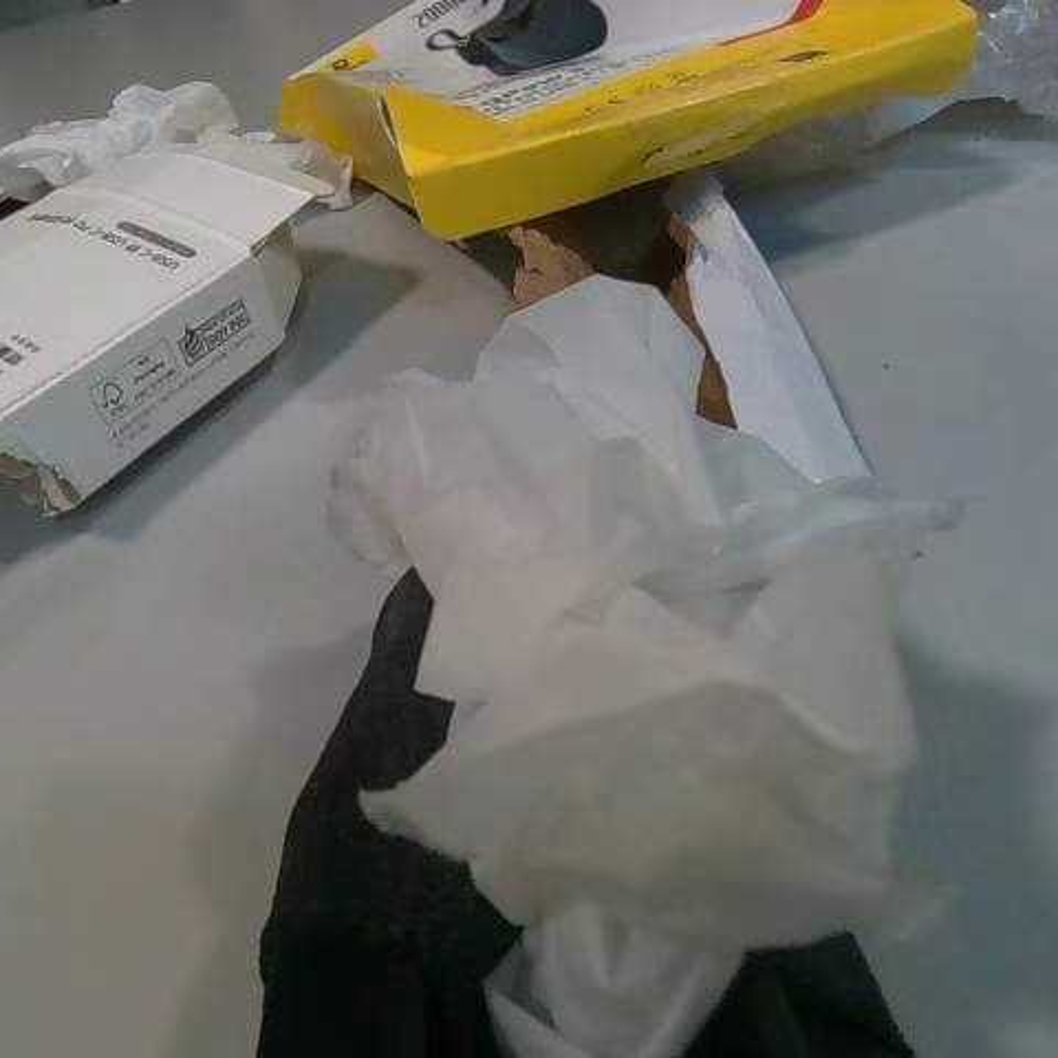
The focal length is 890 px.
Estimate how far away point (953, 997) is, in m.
0.077
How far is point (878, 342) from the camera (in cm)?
14.5
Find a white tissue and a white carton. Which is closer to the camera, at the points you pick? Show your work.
White tissue: at (675, 759), depth ≈ 5.6 cm
White carton: at (62, 336), depth ≈ 15.8 cm
Compare the depths: 5.6 < 15.8
Closer to the camera: white tissue
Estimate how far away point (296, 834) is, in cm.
6.9
